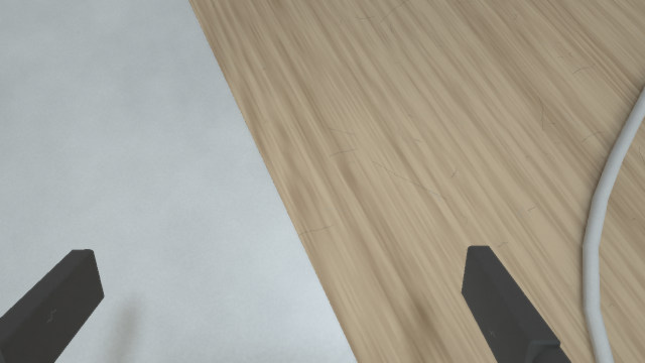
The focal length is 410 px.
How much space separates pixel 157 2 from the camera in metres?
0.212

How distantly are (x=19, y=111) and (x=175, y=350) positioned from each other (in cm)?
13.0

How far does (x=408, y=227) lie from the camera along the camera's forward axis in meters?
0.165

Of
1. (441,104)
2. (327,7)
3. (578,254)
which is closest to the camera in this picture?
(578,254)

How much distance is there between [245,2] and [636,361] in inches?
8.90

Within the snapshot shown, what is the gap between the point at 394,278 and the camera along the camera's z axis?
0.157 meters

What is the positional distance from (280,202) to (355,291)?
47mm

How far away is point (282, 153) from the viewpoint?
177mm

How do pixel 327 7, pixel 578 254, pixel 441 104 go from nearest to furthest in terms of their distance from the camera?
pixel 578 254
pixel 441 104
pixel 327 7

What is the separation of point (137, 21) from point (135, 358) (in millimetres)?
157

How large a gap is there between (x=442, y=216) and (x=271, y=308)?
0.076 meters

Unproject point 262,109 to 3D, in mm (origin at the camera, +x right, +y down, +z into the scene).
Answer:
(-27, -32, 186)

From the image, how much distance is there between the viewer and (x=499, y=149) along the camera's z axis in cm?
18.0

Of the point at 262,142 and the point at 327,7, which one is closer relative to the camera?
the point at 262,142

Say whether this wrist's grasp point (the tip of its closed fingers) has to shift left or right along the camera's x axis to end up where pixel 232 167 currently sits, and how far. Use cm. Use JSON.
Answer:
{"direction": "left", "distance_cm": 2.8}

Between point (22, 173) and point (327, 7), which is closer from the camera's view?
point (22, 173)

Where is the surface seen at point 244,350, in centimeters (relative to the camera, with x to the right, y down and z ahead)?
(-2.8, 6.0, 14.7)

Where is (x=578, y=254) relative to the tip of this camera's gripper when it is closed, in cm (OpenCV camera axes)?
(11.1, 0.5, 5.1)

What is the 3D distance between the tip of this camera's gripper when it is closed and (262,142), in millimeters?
82

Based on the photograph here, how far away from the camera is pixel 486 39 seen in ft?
0.670

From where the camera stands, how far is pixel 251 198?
17.0cm

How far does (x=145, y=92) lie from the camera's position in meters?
0.190

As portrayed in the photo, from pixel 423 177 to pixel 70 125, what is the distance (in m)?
0.156

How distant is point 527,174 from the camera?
175mm

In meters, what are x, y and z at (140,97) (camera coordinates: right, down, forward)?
(-0.083, -0.039, 0.189)
